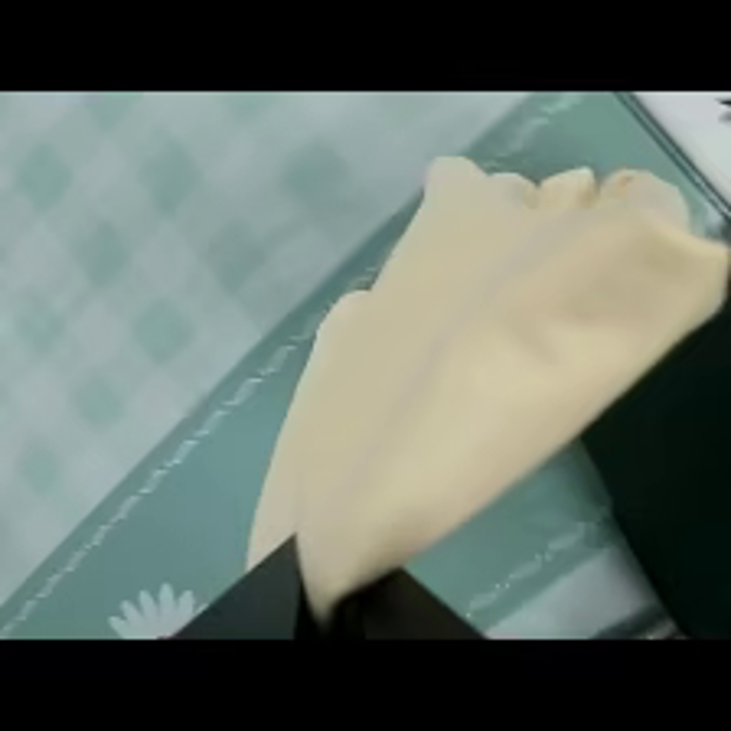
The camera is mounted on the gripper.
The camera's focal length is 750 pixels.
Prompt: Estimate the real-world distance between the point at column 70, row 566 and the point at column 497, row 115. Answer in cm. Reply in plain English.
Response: Best guess: 47.9 centimetres.

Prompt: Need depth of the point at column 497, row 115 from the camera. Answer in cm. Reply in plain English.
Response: Around 48.0 centimetres.

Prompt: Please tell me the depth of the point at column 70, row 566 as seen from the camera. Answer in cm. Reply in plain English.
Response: Maybe 62.8 centimetres.

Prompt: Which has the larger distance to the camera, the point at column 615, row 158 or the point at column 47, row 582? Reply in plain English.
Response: The point at column 47, row 582.

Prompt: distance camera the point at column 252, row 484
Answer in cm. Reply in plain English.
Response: 57.1 centimetres.

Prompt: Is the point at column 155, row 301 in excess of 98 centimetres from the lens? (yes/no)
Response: no

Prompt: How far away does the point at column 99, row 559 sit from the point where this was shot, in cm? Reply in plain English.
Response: Roughly 61.6 centimetres from the viewpoint.

